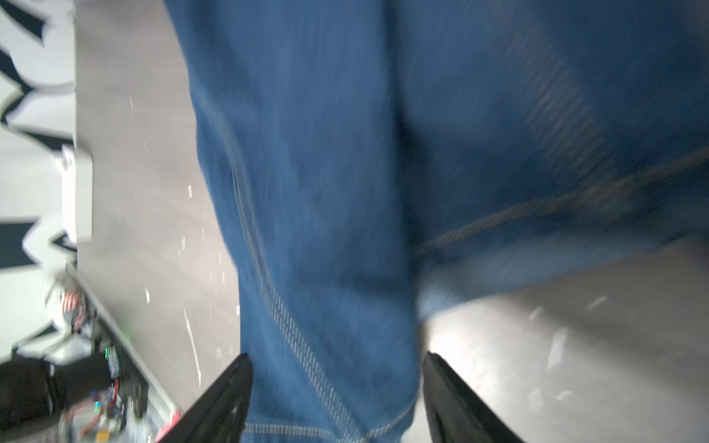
The planar move that aligns the end effector with the denim is 7.4 cm right and 8.7 cm up.
In the pointing direction, the distance still to close between the jaws and the denim is 5.2 cm.
